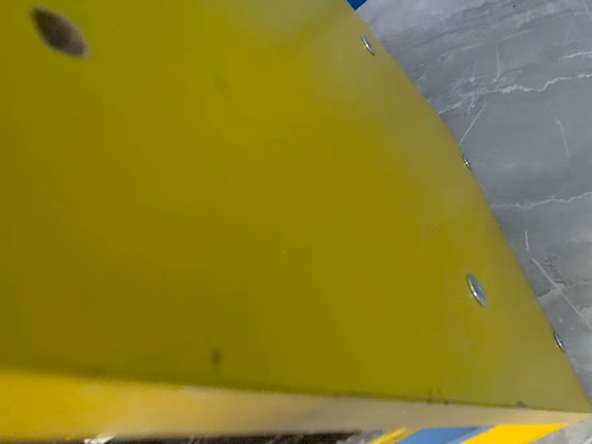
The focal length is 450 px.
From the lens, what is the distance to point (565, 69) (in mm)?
281

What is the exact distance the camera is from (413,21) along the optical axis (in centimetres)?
39.2

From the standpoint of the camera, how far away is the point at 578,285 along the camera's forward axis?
0.241 meters

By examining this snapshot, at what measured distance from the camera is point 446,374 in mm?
93

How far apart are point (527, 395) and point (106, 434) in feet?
0.415

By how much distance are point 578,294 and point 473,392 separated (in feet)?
0.616

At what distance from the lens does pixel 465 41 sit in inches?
13.62

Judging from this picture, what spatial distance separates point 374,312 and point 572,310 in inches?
8.52

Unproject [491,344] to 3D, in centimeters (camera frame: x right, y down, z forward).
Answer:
(5.8, 3.4, 12.8)

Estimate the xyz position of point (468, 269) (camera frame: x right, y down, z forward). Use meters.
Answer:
(0.061, 0.016, 0.153)

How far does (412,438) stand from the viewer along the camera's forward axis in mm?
143

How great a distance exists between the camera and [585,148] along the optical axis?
25.8cm

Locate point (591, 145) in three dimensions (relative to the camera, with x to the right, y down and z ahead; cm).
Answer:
(18.8, -4.5, 25.6)

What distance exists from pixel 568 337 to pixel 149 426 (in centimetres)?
25.6

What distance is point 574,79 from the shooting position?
0.275 metres

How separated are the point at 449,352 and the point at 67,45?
0.289 ft

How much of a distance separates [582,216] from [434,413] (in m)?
0.222

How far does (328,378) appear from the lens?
0.062 m
